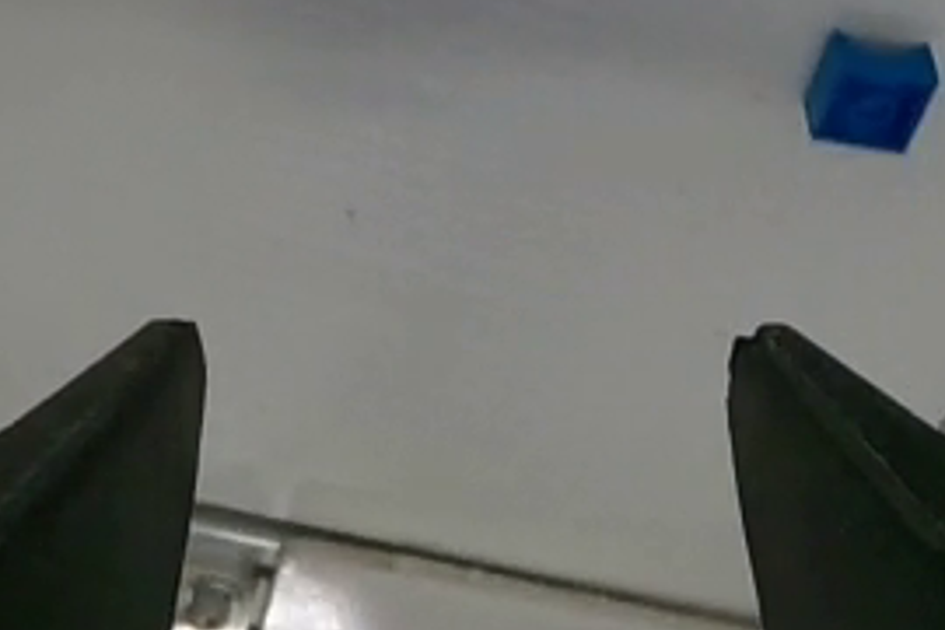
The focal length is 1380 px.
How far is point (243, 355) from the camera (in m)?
0.278
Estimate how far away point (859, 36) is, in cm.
21.3
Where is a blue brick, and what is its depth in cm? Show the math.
Position in the image: (869, 89)
Edges: (811, 83), (928, 103)
Size in pixels = √((928 - 811)² + (103 - 83)²) = 119 px
Physical size ≈ 1.8 cm
Depth = focal length × physical size / size in pixels = 1380 × 1.8 / 119 = 20.9 cm
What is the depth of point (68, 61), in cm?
22.8
